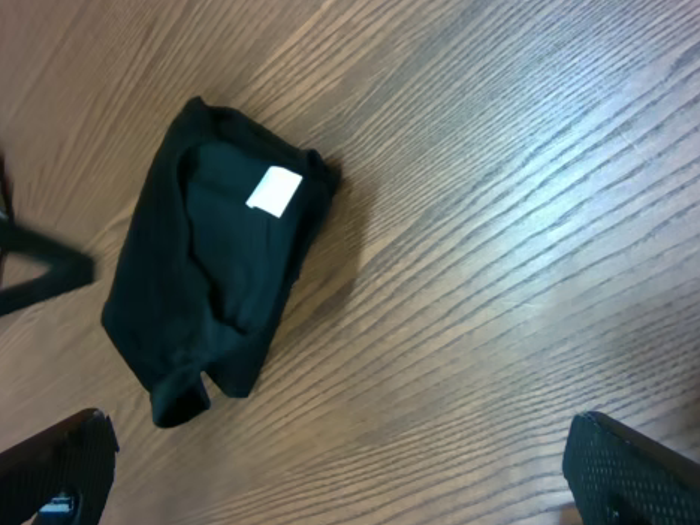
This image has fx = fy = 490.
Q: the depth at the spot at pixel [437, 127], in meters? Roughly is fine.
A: 0.30 meters
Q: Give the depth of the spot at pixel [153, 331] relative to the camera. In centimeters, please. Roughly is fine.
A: 40 centimeters
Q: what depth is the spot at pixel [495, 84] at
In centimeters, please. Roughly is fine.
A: 28 centimeters
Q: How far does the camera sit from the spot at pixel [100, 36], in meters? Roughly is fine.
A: 0.47 meters
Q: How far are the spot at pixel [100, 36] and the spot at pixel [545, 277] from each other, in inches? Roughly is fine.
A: 18 inches
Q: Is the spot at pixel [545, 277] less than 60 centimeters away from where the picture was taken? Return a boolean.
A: True
